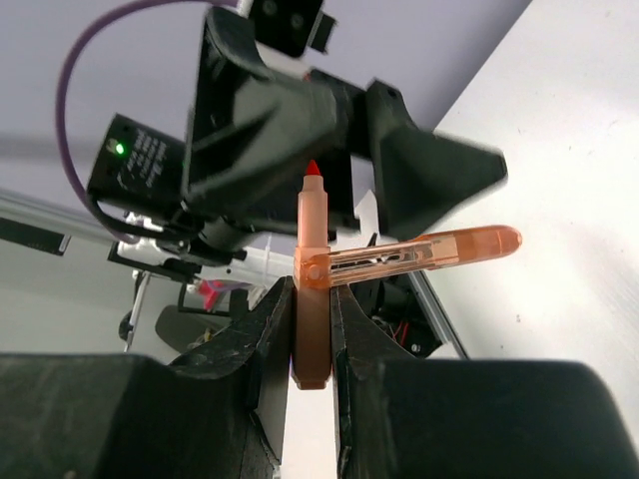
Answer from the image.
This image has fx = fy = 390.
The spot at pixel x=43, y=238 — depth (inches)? That's 33.0 inches.
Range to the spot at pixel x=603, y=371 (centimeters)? The camera is 37.4 centimeters from the spot at pixel x=603, y=371.
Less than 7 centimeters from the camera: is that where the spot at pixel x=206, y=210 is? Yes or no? No
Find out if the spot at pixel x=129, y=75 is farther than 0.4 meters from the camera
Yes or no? Yes
